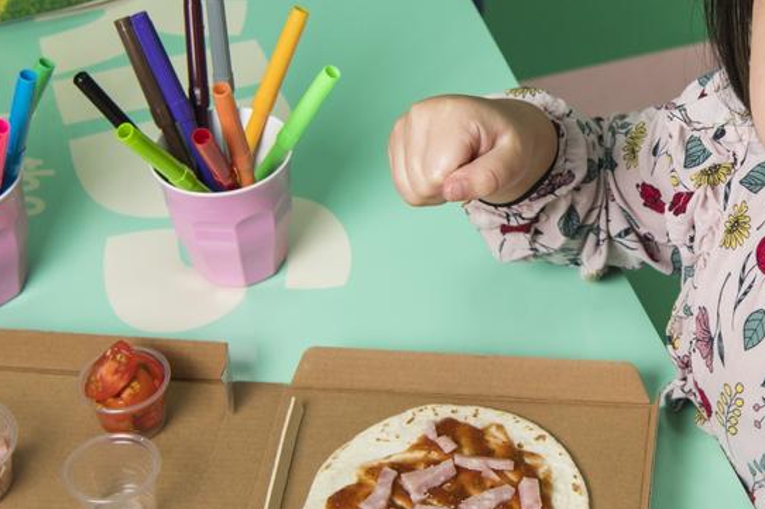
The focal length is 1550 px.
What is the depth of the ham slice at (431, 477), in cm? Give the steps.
Edges: (402, 487), (456, 470)
Real size across the line of sight ≈ 3.8 cm
Size in pixels = √((456 − 402)² + (487 − 470)²) = 57 px
Distance = focal length × real size / size in pixels = 1550 × 3.8 / 57 = 103.3 cm
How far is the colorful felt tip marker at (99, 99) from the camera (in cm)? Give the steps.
Edges: (75, 72), (124, 125)
Real size across the line of sight ≈ 5.2 cm
Size in pixels = √((124 − 75)² + (125 − 72)²) = 72 px
Distance = focal length × real size / size in pixels = 1550 × 5.2 / 72 = 111.9 cm
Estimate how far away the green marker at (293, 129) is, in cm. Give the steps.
Edges: (334, 66), (260, 179)
Real size across the line of sight ≈ 10.3 cm
Size in pixels = √((334 − 260)² + (179 − 66)²) = 135 px
Distance = focal length × real size / size in pixels = 1550 × 10.3 / 135 = 118.3 cm
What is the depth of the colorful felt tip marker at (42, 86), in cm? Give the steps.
Edges: (48, 58), (33, 110)
Real size across the line of sight ≈ 4.1 cm
Size in pixels = √((48 − 33)² + (110 − 58)²) = 54 px
Distance = focal length × real size / size in pixels = 1550 × 4.1 / 54 = 117.7 cm
